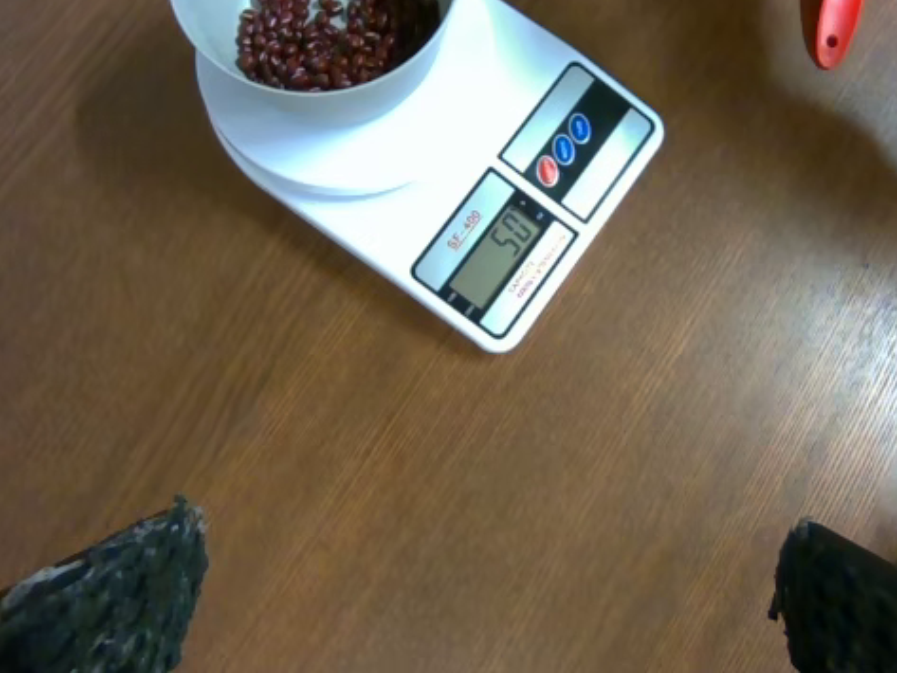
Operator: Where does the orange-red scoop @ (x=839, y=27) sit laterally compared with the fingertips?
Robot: right 19.2 cm
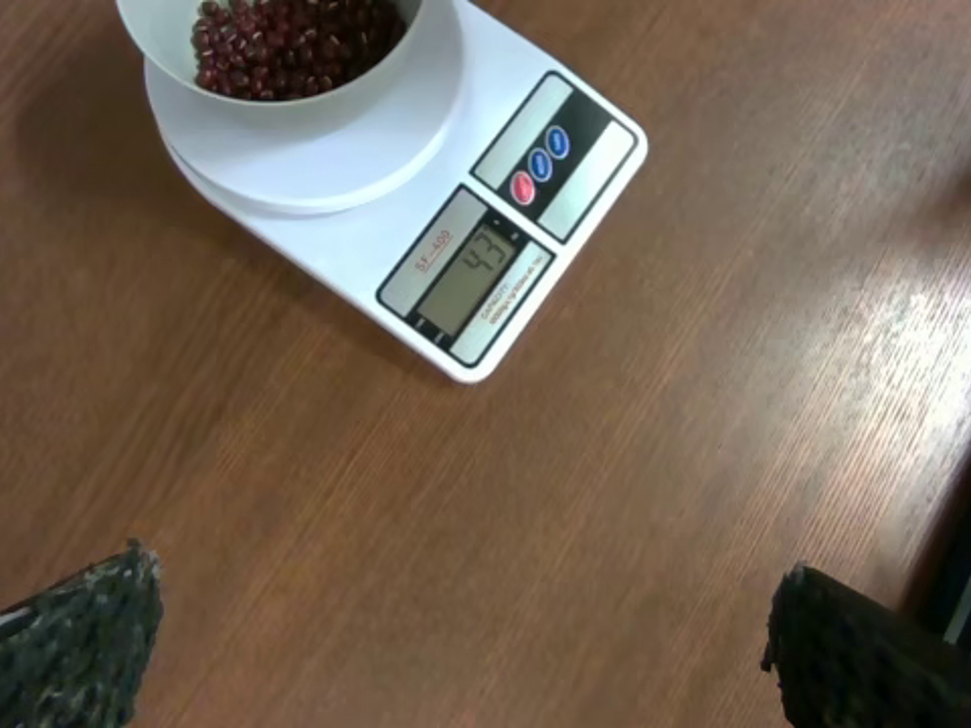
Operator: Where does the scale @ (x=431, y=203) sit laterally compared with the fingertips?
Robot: left 2.0 cm
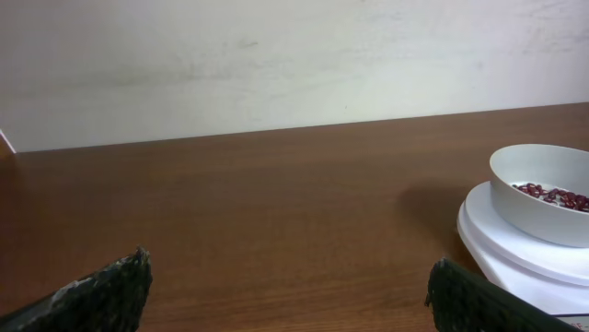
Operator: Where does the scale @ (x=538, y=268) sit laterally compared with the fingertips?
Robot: right 20.5 cm
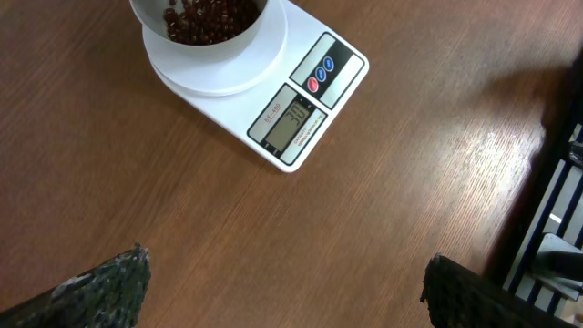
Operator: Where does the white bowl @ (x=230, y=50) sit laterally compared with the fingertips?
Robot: left 5.4 cm
